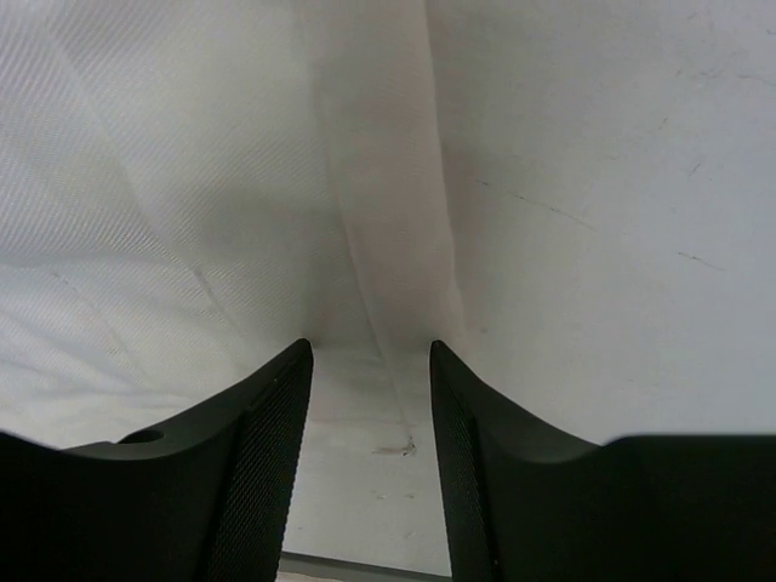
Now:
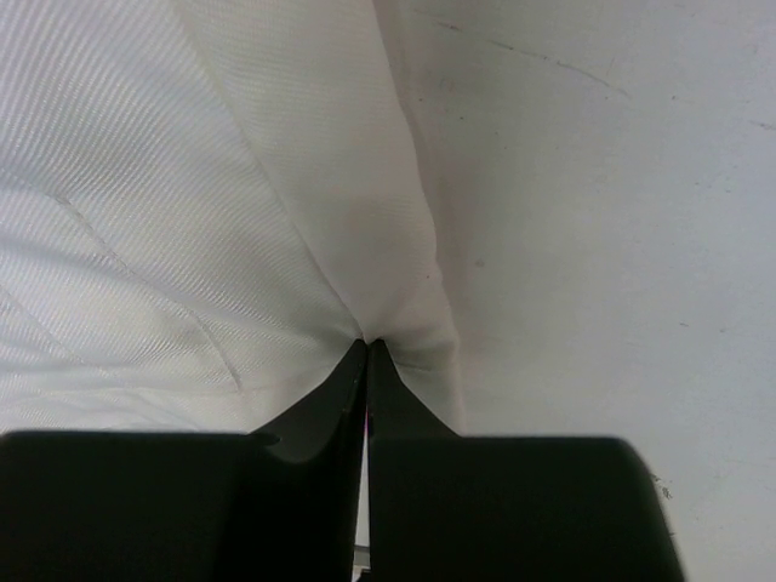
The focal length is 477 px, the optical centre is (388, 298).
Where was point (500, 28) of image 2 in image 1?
[521, 187]
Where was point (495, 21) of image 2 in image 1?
[519, 183]
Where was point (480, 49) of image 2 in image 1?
[507, 197]
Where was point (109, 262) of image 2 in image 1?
[201, 314]
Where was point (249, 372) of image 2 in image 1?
hidden
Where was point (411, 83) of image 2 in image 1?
[458, 212]
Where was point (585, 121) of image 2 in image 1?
[571, 243]
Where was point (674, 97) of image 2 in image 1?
[629, 232]
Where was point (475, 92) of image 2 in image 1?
[501, 221]
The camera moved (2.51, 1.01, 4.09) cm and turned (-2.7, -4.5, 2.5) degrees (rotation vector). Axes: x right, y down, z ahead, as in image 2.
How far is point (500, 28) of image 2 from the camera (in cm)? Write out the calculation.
Match in image 1: (521, 187)
Lens distortion: small
With the camera's turn undone = (521, 187) rotated by (2.7, 4.5, -2.5) degrees = (559, 153)
Disparity in y = 153 - 28 = 125 px
Pixels from centre = 153 - 298 = -145 px
Depth = (focal length * move down - pixels from centre * move ahead) / disparity = (477 * 1.01 - (-145) * 4.09) / 125 = (481.77 - (-593.05)) / 125 = 1074.82 / 125 = 8.6 cm
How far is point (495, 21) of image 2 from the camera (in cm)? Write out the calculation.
Match in image 1: (519, 183)
Lens distortion: small
With the camera's turn undone = (519, 183) rotated by (2.7, 4.5, -2.5) degrees = (556, 149)
Disparity in y = 149 - 21 = 128 px
Pixels from centre = 149 - 298 = -149 px
Depth = (focal length * move down - pixels from centre * move ahead) / disparity = (477 * 1.01 - (-149) * 4.09) / 128 = (481.77 - (-609.41)) / 128 = 1091.18 / 128 = 8.5 cm
